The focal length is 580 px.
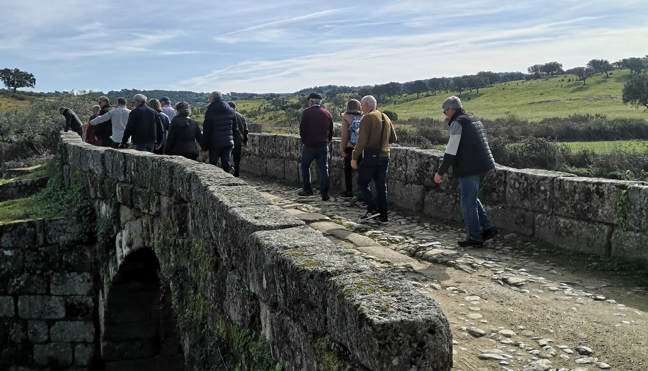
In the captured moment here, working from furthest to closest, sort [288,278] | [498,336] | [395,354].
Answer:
1. [498,336]
2. [288,278]
3. [395,354]

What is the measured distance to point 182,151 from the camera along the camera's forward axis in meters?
8.99

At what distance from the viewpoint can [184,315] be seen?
5.55 metres

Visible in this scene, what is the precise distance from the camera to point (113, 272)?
8.70 meters

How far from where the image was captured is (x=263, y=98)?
2899 inches

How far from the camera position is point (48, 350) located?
935 cm

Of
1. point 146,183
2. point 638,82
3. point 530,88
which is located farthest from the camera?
point 530,88

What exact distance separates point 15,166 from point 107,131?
769cm

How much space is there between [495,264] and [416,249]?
0.90 metres

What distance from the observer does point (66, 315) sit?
9.38 m

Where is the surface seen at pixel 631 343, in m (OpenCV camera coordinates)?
(2.02, 1.04, 3.82)

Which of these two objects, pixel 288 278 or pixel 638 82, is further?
pixel 638 82

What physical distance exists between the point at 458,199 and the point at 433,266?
2.11 metres

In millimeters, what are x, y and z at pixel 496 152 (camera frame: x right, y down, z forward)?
(5135, -987, 17250)

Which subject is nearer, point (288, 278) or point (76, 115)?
point (288, 278)

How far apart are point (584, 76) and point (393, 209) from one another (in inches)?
2406

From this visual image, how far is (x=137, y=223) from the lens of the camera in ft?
24.5

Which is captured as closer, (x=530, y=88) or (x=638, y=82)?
(x=638, y=82)

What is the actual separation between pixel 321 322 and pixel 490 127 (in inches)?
1078

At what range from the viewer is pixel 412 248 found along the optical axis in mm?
6387

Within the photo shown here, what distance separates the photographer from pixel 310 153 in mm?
9633

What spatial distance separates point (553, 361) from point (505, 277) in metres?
1.88

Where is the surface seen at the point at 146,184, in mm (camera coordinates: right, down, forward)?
(-2117, -14, 6949)
